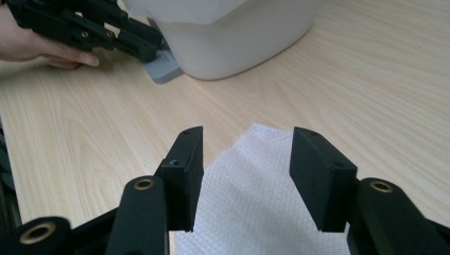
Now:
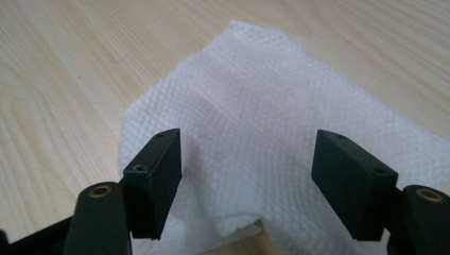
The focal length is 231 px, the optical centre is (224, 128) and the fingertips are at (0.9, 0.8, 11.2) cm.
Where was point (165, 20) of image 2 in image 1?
[205, 120]
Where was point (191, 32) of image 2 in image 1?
[224, 130]
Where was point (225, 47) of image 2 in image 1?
[249, 144]
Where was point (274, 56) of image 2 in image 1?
[285, 151]
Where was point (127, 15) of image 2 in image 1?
[178, 115]
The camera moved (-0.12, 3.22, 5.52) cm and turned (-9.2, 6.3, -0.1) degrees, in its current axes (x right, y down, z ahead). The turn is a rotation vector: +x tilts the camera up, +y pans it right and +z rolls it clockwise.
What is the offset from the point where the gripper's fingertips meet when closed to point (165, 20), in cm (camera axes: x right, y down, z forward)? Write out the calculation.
In image 1: (205, 120)
Lens distortion: small
Without the rotation = (205, 120) rotated by (9.2, -6.3, 0.1) degrees = (178, 82)
Shift in y = 82 − 20 = 62 px
Pixels from centre = 82 − 128 = -46 px
Depth = (focal length × move down − pixels from centre × move ahead) / shift = (231 × 3.22 − (-46) × 5.52) / 62 = (743.82 − (-253.92)) / 62 = 997.74 / 62 = 16.1 cm
Right of the camera = (x − centre x) × depth / focal length = (165 − 224) × 16.1 / 231 = -4.1 cm
Down from the camera = (y − centre y) × depth / focal length = (20 − 128) × 16.1 / 231 = -7.5 cm
From the fingertips = (right, down, depth) − fingertips = (-4.1, -7.5, 16.1) − (0.9, 0.8, 11.2) = (-5.0, -8.3, 4.9) cm
Would the fingertips close on that exact spot? no
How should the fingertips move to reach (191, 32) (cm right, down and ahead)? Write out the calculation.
In image 1: (224, 130)
Lens distortion: small
Without the rotation = (224, 130) rotated by (9.2, -6.3, 0.1) degrees = (198, 92)
Shift in y = 92 − 32 = 60 px
Pixels from centre = 92 − 128 = -36 px
Depth = (focal length × move down − pixels from centre × move ahead) / shift = (231 × 3.22 − (-36) × 5.52) / 60 = (743.82 − (-198.72)) / 60 = 942.54 / 60 = 15.7 cm
Right of the camera = (x − centre x) × depth / focal length = (191 − 224) × 15.7 / 231 = -2.2 cm
Down from the camera = (y − centre y) × depth / focal length = (32 − 128) × 15.7 / 231 = -6.5 cm
From the fingertips = (right, down, depth) − fingertips = (-2.2, -6.5, 15.7) − (0.9, 0.8, 11.2) = (-3.1, -7.3, 4.5) cm
Would the fingertips close on that exact spot? no
